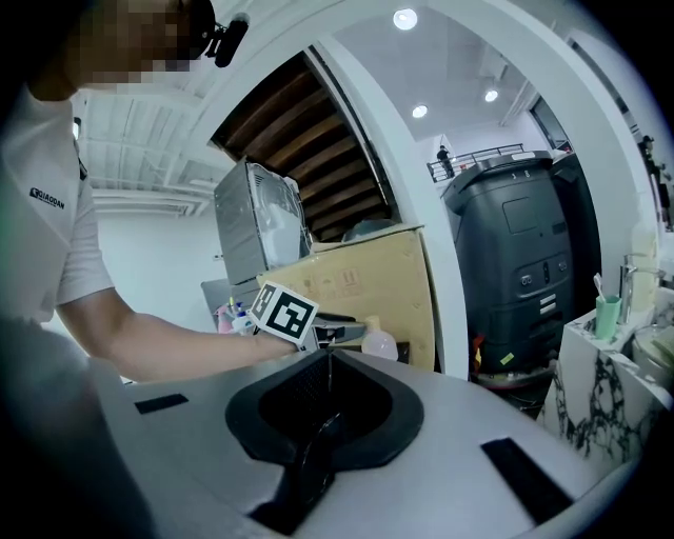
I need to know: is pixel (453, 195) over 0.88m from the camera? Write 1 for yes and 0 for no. 0
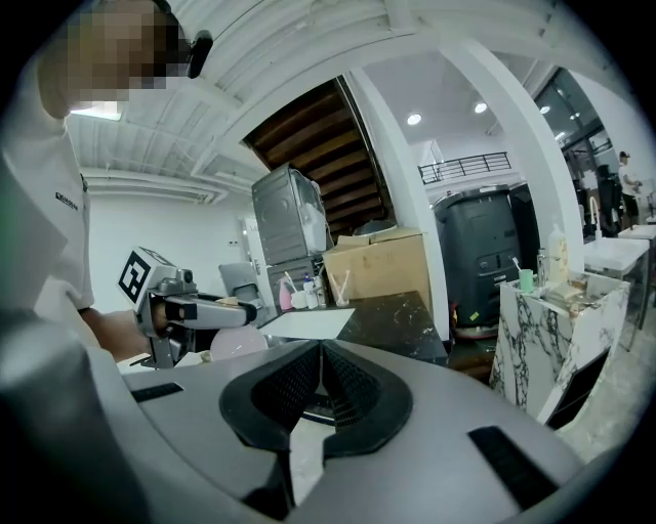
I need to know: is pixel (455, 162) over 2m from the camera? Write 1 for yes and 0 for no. 1
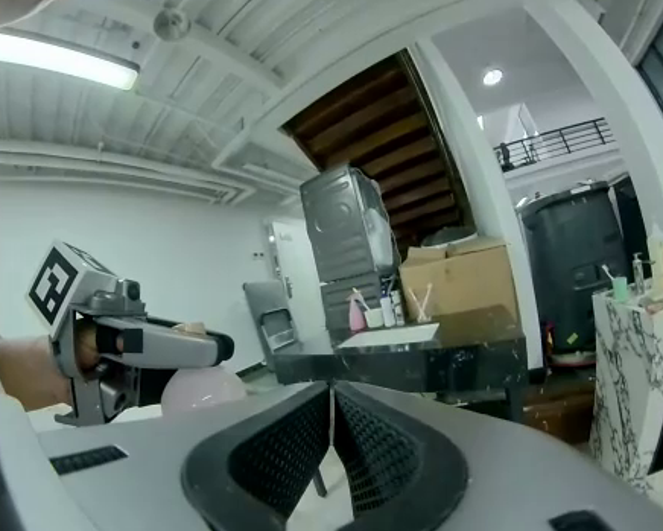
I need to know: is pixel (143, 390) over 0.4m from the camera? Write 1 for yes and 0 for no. 0
